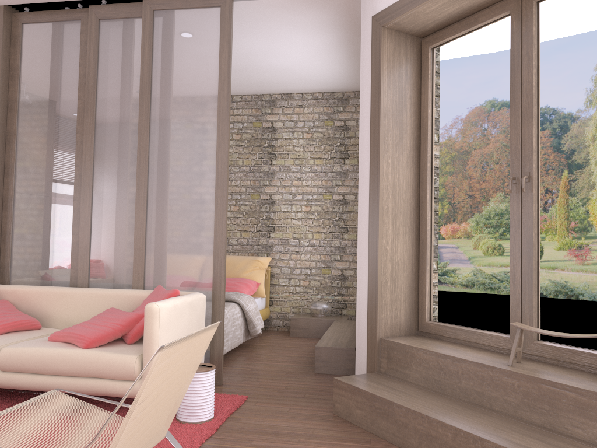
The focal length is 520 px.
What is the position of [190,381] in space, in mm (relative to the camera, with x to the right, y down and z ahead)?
(-506, 738, 2420)

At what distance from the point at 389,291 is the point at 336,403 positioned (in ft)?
2.89

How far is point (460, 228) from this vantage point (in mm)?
3598

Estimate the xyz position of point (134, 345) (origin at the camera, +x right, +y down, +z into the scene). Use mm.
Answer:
(-1106, 818, 3495)

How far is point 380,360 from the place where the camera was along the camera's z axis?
12.2 ft

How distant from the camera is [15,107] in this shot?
15.4ft

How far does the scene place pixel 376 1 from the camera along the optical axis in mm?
3927

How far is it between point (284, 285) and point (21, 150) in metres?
3.60

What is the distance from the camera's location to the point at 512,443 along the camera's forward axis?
237 centimetres

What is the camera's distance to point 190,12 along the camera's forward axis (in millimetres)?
4371

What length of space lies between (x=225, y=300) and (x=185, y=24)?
2809 mm

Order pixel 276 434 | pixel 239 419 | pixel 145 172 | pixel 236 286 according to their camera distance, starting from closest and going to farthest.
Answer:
pixel 276 434 → pixel 239 419 → pixel 145 172 → pixel 236 286

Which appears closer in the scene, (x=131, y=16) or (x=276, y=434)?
(x=276, y=434)

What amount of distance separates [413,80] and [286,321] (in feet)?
13.1

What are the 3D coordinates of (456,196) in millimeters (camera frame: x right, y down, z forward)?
(1111, -195, 3641)

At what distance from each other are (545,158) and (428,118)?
1.05 meters

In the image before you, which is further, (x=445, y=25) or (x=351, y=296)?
(x=351, y=296)

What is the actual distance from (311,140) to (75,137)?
10.7 ft

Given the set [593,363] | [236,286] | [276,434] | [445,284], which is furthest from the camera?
[236,286]

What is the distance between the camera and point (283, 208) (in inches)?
277

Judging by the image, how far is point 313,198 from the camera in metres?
6.98

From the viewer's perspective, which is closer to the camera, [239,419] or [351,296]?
[239,419]

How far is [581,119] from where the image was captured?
288 cm
